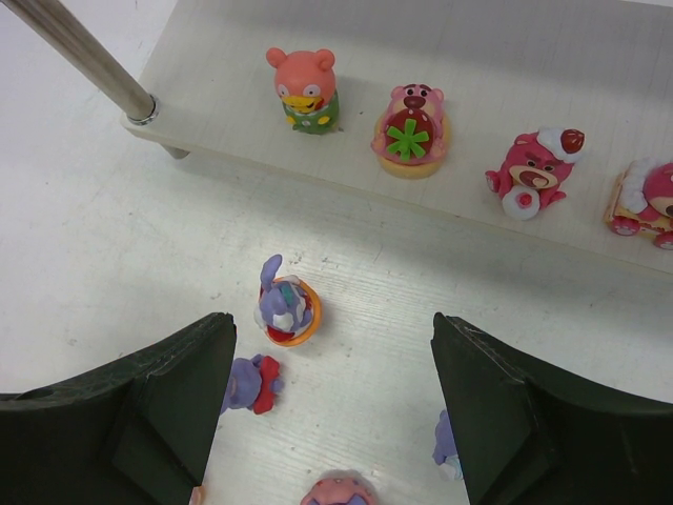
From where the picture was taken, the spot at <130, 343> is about 37.1 centimetres away.
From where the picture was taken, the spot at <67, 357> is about 37.8 centimetres away.
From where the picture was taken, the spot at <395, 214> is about 36.3 centimetres away.
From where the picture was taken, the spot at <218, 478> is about 33.2 centimetres away.
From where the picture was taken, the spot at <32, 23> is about 25.3 centimetres away.
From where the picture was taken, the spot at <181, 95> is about 35.0 centimetres away.
